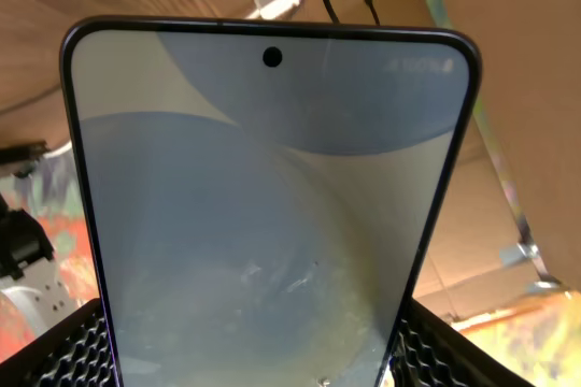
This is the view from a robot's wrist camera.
Q1. In the wrist cam view, is the slim rectangular phone located at [268, 132] up or down from where the gripper points, and by how much (millimetres)? Positive means up.
A1. 53

Q2. Lateral offset, tool tip to the slim rectangular phone located at [268, 132] (millimetres)? Positive means right.
A2. 6

